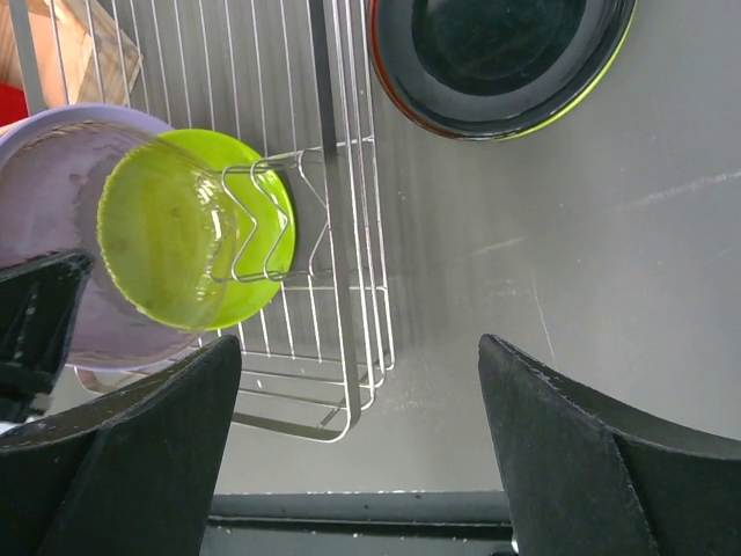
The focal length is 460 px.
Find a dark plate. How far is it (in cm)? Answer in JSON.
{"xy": [471, 68], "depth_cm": 28.5}
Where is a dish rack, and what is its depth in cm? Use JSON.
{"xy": [271, 74], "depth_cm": 38.9}
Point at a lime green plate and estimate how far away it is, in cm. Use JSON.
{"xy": [214, 147], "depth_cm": 34.1}
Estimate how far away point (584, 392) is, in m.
0.096
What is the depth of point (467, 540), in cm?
36.8
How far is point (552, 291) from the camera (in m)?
0.304
